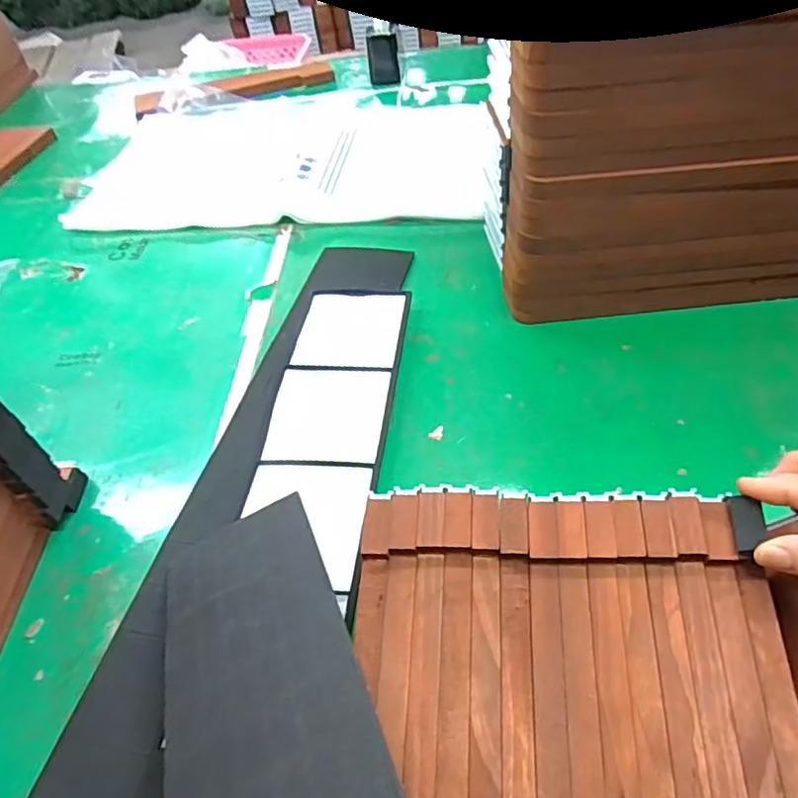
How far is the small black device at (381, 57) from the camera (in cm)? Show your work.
Endpoints: (380, 34), (386, 86)
Actual size ≈ 7.8 cm
Size in the image = √((386 − 380)² + (86 − 34)²) = 52 px
Focal length ≈ 580 px
Distance from the camera = focal length × actual size / size in the image = 580 × 7.8 / 52 = 87.0 cm
